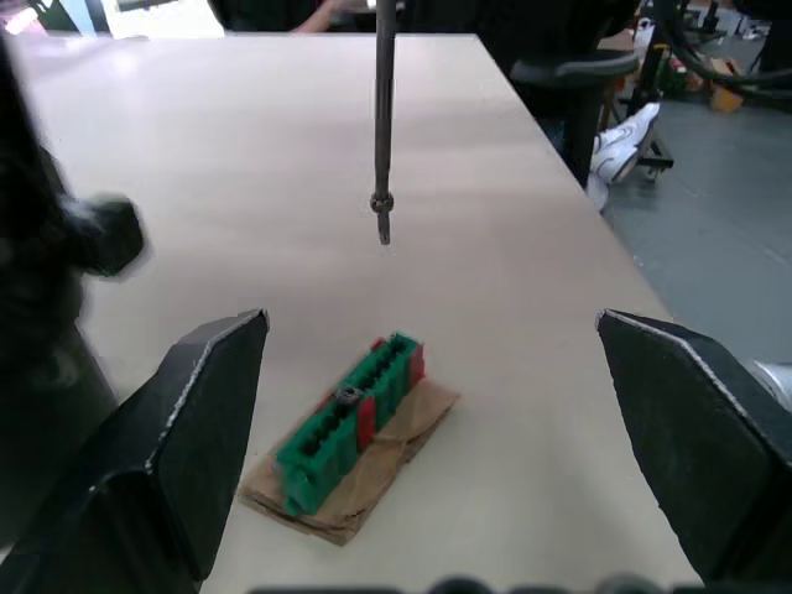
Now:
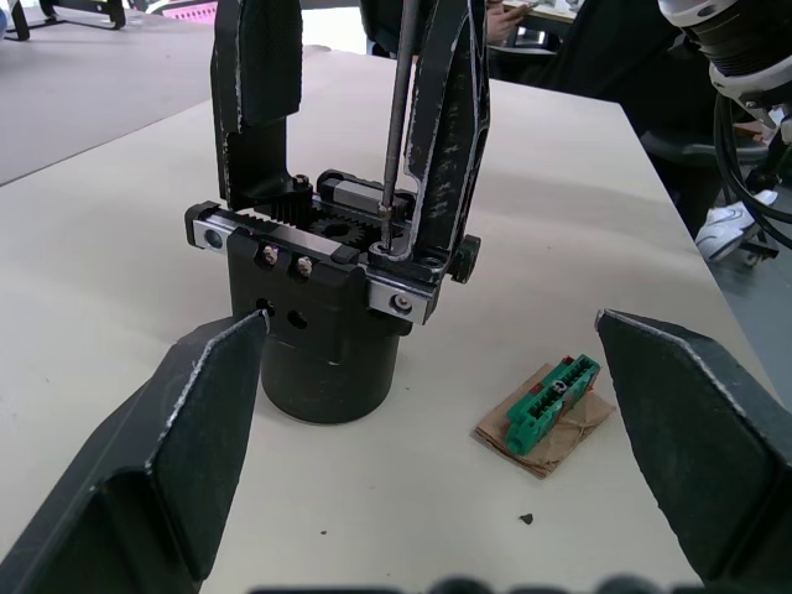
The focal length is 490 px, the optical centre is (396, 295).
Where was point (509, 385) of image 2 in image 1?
[306, 400]
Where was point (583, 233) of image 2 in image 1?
[429, 172]
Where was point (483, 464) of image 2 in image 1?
[246, 548]
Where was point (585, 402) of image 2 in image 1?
[415, 398]
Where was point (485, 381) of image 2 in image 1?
[271, 403]
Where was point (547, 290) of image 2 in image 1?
[376, 251]
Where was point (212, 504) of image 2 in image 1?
on the gripper
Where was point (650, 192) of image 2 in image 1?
[509, 113]
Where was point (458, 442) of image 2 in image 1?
hidden
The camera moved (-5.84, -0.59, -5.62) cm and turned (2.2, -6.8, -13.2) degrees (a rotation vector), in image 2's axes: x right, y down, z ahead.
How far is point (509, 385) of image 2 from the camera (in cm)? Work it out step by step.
In image 1: (306, 400)
Lens distortion: small
Without the rotation = (306, 400) rotated by (-2.2, 6.8, 13.2) degrees = (341, 401)
Disparity in x = 341 − 509 = -168 px
Pixels from centre = 341 − 396 = -55 px
Depth = (focal length × move right − pixels from centre × move ahead) ÷ disparity = (490 × (-5.84) − (-55) × (-5.62)) ÷ (-168) = (-2861.6 − 309.1) ÷ (-168) = -3170.7 ÷ (-168) = 18.9 cm
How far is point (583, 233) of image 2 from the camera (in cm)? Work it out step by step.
In image 1: (429, 172)
Lens distortion: small
Without the rotation = (429, 172) rotated by (-2.2, 6.8, 13.2) degrees = (513, 207)
Disparity in x = 513 − 583 = -70 px
Pixels from centre = 513 − 396 = 117 px
Depth = (focal length × move right − pixels from centre × move ahead) ÷ disparity = (490 × (-5.84) − 117 × (-5.62)) ÷ (-70) = (-2861.6 − (-657.54)) ÷ (-70) = -2204.06 ÷ (-70) = 31.5 cm
